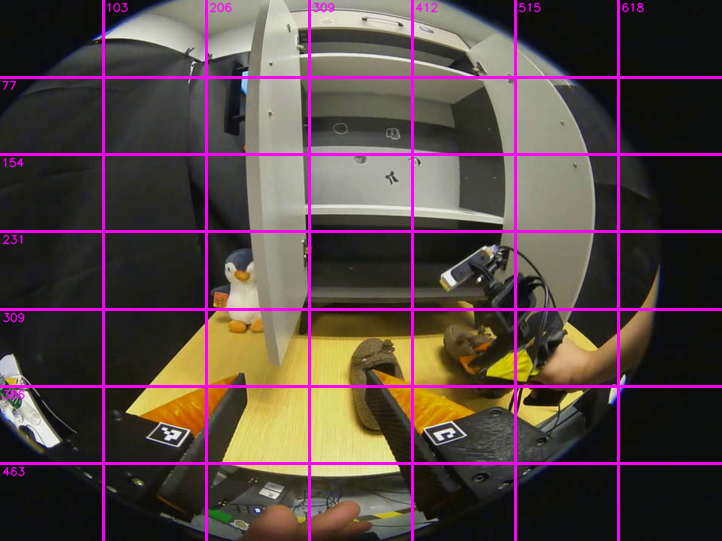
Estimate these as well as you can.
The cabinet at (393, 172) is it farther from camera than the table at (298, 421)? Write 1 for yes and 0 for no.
1
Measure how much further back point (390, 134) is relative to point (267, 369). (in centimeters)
26.6
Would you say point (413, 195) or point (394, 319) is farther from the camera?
point (413, 195)
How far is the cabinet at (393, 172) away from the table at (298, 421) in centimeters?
76.7
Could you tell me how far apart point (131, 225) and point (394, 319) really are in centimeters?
91.3
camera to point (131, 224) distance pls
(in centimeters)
52.0
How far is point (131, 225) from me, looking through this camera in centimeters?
52.4
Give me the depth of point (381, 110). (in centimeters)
62.6
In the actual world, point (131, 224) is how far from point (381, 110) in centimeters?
95.8
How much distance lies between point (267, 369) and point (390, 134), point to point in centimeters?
81.0
